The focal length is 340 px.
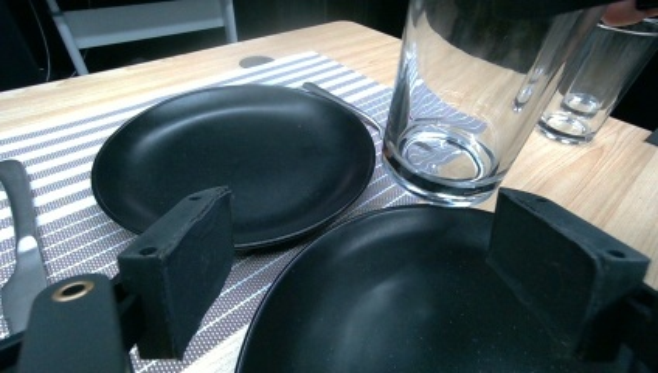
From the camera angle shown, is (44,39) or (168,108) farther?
(44,39)

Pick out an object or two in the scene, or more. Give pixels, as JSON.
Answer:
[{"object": "glass", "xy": [457, 100]}]

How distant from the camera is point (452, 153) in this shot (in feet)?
0.435

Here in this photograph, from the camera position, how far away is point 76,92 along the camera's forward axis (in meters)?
0.371

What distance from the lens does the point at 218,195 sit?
3.42 inches

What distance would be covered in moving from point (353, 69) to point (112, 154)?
31.6 centimetres

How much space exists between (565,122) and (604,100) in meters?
0.035

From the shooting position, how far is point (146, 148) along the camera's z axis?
278 millimetres

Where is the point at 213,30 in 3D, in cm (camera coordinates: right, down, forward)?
(-70.2, -95.1, 203.0)

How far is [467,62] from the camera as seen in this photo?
11.0 centimetres

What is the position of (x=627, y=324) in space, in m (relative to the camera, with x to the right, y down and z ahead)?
(0.055, 0.025, 0.061)

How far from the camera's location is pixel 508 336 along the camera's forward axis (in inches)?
6.74

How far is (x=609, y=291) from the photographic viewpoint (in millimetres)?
62

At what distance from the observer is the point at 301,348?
154mm

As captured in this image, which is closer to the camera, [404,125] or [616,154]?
[404,125]

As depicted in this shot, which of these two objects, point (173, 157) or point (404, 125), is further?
point (173, 157)

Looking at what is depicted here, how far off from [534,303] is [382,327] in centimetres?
10.4

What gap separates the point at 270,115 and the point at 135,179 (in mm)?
137
